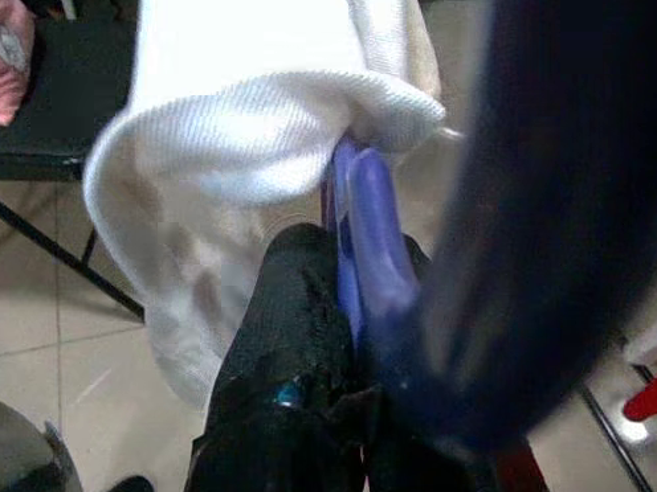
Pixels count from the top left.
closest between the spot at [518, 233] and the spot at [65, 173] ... spot at [518, 233]
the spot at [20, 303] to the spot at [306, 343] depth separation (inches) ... 36
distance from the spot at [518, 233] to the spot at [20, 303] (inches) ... 43
